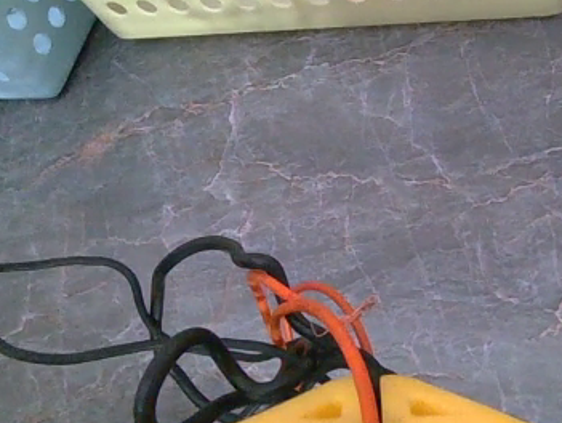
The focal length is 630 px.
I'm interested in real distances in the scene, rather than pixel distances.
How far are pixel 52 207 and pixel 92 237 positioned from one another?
0.027 metres

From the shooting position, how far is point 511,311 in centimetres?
17.5

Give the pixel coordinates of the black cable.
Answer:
(80, 311)

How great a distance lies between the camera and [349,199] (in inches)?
8.35

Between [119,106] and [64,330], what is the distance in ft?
0.312

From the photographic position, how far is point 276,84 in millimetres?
247

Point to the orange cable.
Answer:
(321,306)

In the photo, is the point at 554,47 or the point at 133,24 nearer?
the point at 554,47

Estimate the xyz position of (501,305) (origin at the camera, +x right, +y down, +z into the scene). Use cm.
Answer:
(6.4, 2.7, 17.7)

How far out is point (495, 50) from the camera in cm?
21.4

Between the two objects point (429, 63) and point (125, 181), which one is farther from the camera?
point (125, 181)

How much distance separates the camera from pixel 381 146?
0.216 meters

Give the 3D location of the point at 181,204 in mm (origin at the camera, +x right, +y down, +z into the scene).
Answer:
(-36, -3, 239)

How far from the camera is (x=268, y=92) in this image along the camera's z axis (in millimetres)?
247

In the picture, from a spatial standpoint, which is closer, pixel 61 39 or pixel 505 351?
pixel 505 351

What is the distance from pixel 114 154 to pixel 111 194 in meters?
0.018

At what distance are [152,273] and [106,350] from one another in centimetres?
2.9

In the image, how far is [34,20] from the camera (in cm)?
26.8

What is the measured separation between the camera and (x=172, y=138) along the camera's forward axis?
0.837ft
